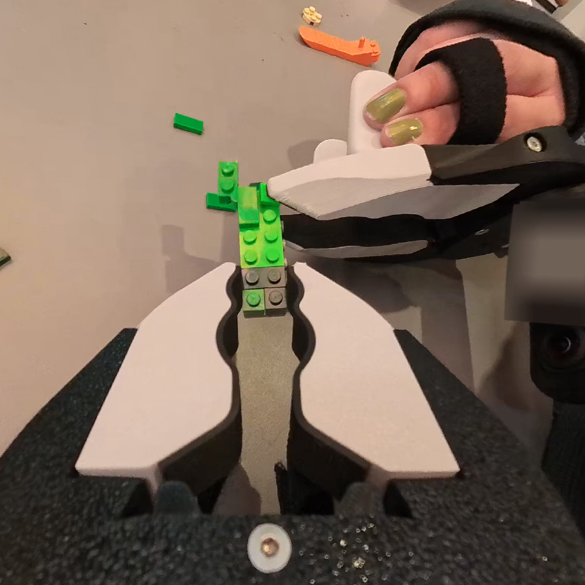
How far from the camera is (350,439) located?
0.227 feet

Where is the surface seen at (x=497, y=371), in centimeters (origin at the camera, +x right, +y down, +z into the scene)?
(12.6, 4.9, 24.0)

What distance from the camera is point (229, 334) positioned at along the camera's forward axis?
0.100m

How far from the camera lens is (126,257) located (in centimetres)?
16.0

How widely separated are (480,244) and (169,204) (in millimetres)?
153

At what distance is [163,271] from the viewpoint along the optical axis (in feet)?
0.542

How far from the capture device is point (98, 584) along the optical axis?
0.145ft

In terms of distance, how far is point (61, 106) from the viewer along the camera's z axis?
0.569ft

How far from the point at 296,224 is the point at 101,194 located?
9.3 cm

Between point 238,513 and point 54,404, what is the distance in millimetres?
99

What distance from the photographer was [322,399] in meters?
0.076

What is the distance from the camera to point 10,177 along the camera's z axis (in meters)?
0.150

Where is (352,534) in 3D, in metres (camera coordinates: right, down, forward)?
(0.008, 0.034, 0.052)

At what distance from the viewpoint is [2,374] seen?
0.123 m

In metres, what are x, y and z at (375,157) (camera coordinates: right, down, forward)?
(0.029, -0.048, 0.133)
